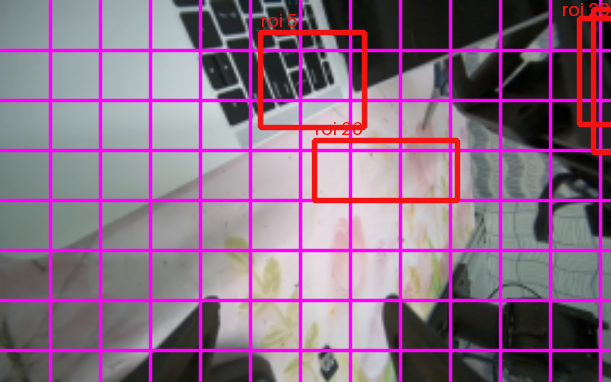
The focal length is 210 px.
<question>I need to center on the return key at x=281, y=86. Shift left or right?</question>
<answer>left</answer>
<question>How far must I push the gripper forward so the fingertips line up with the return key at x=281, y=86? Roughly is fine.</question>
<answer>100 mm</answer>
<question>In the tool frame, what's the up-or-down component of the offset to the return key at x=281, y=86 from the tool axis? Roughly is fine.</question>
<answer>up 78 mm</answer>
